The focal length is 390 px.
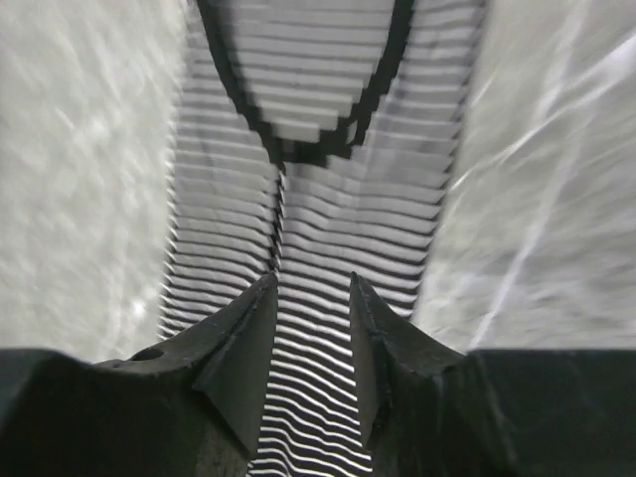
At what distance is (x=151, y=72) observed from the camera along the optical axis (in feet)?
0.974

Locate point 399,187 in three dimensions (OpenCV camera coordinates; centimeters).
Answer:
(4.6, -3.0, 24.2)

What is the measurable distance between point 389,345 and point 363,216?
0.575 ft

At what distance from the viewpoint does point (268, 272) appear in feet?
0.940

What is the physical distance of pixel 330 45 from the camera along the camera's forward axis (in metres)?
0.243

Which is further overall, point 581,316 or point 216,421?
point 581,316

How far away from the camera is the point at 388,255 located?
9.89 inches

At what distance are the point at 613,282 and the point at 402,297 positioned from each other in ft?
0.377

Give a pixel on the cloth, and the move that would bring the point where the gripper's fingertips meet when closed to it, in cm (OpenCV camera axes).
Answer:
[318,229], offset (0.0, -2.4, 11.7)

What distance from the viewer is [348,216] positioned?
10.12 inches

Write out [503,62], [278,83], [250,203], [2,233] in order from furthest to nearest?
[2,233]
[250,203]
[278,83]
[503,62]

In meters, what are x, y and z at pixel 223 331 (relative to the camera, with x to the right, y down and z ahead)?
(-0.024, 0.022, 0.091)

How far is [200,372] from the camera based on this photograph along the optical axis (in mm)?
65

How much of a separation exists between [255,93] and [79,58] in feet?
0.569

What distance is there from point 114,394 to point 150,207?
0.302 m

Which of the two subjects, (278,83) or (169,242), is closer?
(278,83)

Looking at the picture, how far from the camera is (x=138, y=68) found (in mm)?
301

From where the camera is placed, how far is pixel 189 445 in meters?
0.064
